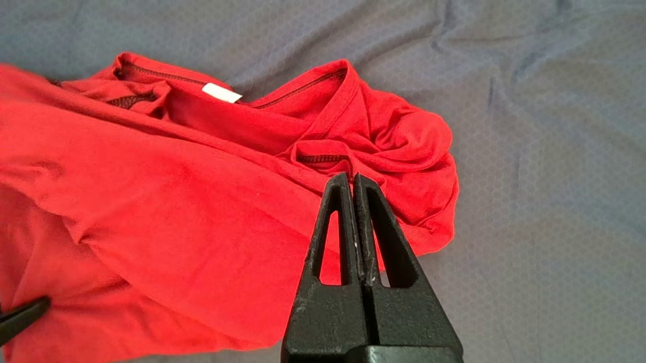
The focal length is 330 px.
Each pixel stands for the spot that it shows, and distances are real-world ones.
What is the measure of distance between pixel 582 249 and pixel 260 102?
0.32 m

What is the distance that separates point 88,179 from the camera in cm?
22.6

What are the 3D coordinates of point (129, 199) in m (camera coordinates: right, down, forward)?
(-0.137, 0.013, 0.227)

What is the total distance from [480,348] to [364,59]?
0.29 m

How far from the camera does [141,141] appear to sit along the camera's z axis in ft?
0.72

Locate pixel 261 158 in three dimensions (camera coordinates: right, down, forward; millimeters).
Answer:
(-46, -17, 237)

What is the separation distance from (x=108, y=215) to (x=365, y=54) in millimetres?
251

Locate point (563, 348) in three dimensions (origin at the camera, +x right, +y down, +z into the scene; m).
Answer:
(0.221, 0.155, 0.297)

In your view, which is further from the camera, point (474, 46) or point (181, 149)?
point (474, 46)

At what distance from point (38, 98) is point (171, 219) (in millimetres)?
131

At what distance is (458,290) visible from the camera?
29.6 cm

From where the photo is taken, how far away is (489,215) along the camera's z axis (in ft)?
0.97

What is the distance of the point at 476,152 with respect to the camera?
0.976 feet

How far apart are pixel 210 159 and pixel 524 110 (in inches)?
10.92

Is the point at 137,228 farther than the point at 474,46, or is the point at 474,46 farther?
the point at 474,46

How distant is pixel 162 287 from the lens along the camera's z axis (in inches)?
9.13

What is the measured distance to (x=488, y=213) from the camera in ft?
0.97

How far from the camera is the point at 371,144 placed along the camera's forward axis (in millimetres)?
255

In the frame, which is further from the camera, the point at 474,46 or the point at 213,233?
the point at 474,46

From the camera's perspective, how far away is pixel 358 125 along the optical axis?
257 mm

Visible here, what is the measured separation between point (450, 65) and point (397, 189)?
0.14 m
